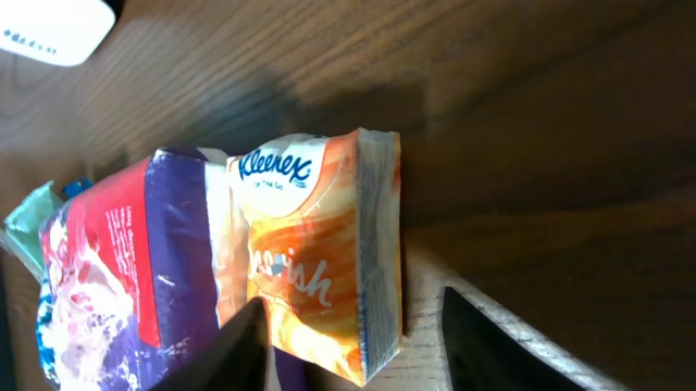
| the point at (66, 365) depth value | 14 cm |
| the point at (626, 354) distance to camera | 8 cm |
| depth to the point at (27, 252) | 25 cm |
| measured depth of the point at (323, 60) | 13 cm |
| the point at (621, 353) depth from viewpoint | 9 cm |
